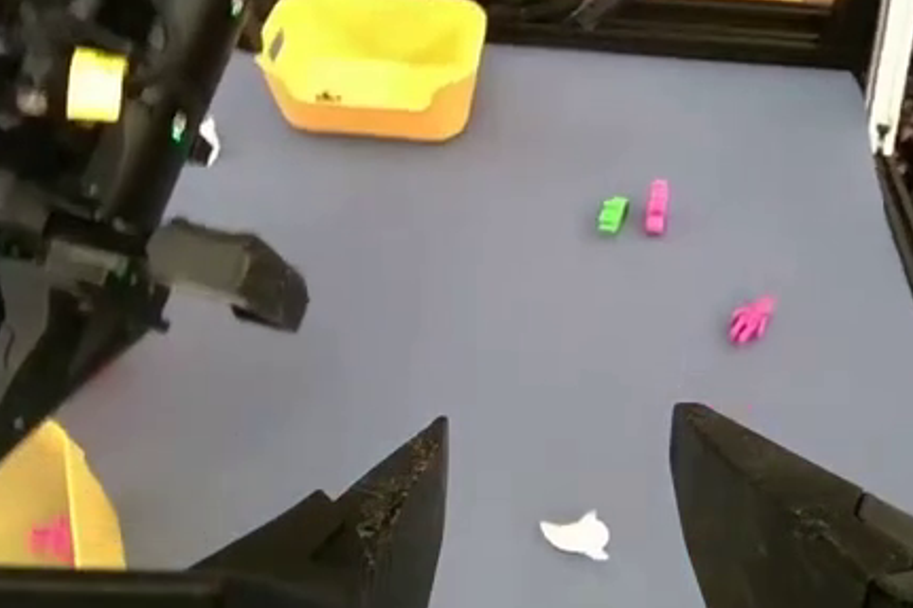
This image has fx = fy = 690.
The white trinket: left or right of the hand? right
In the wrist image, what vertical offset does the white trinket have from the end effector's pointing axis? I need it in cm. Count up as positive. -14.9
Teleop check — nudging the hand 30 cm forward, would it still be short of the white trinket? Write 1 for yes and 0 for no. 0
